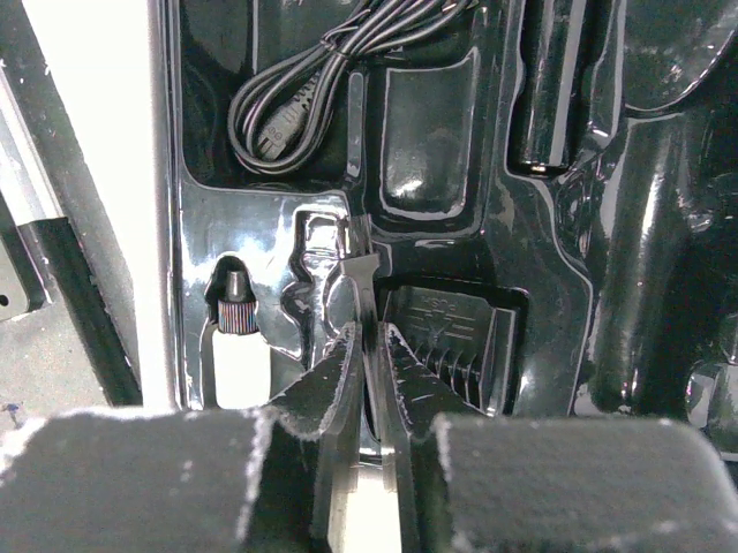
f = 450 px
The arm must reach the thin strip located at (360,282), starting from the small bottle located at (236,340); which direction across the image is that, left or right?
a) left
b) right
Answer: b) right
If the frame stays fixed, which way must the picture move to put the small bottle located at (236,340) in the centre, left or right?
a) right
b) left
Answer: a) right
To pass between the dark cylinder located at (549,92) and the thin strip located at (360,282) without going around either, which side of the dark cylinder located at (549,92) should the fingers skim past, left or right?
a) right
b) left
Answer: b) left
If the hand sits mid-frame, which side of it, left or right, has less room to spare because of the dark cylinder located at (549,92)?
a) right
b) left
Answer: a) right
